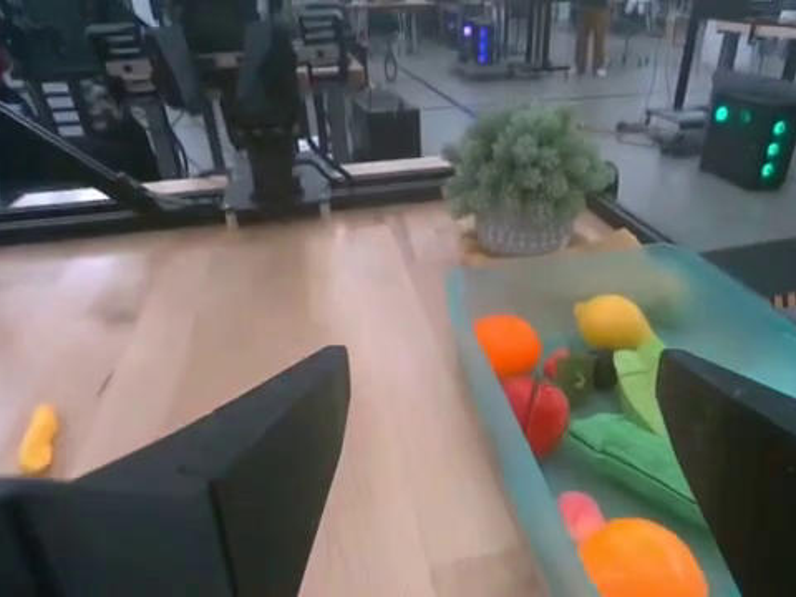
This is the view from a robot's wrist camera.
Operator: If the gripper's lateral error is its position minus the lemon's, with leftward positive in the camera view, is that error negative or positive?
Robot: Positive.
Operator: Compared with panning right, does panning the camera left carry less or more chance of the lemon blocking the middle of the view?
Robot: Less.
